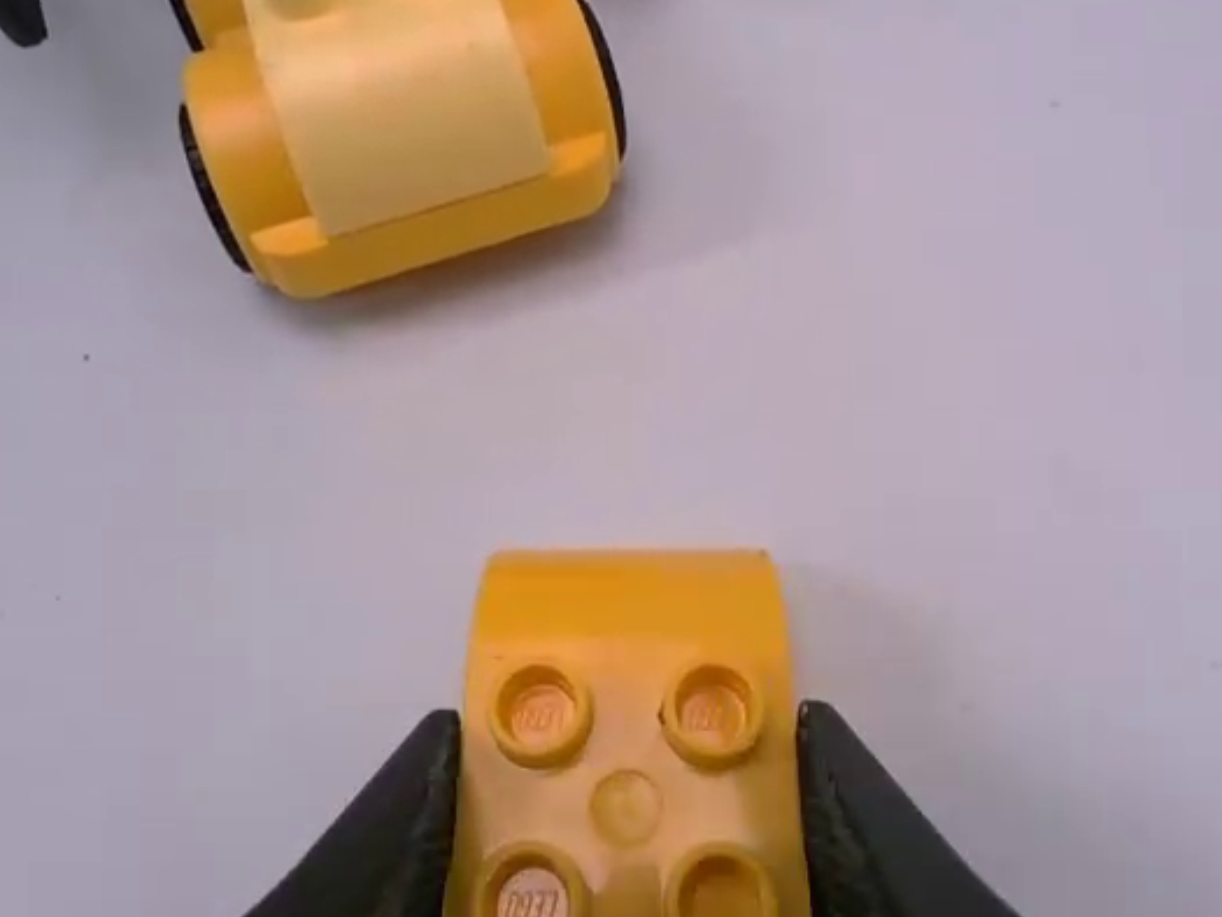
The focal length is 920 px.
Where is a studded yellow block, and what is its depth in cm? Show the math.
Position in the image: (627, 843)
Edge pixels: (464, 762), (794, 762)
Size in the image = 794 - 464 = 330 px
True size ≈ 3.0 cm
Distance = focal length × true size / size in the image = 920 × 3.0 / 330 = 8.4 cm
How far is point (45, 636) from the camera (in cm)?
11.7
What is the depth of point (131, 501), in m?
0.127
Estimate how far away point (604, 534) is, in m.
0.120
